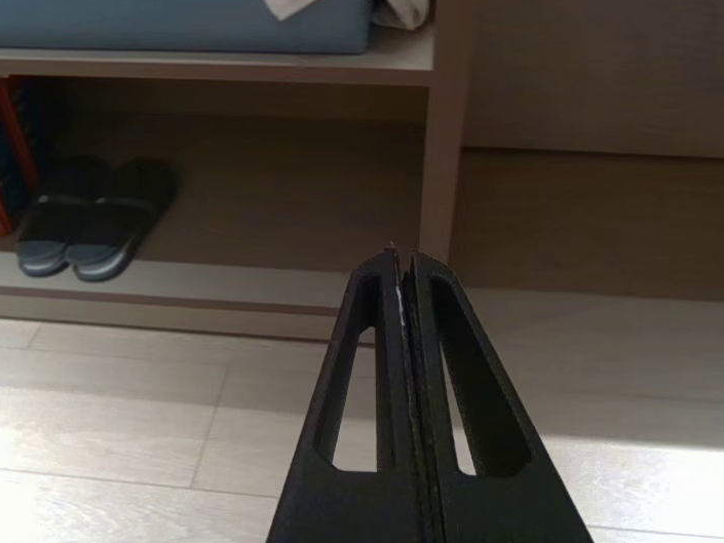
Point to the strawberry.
I can't tell, because I don't see any strawberry.
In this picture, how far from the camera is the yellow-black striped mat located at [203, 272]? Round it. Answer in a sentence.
This photo doesn't show any yellow-black striped mat.
Estimate depth: the shoe shelf located at [258, 191]. Round it. Answer in a sentence.
Relative to the camera, the shoe shelf located at [258, 191] sits at a depth of 113 cm.
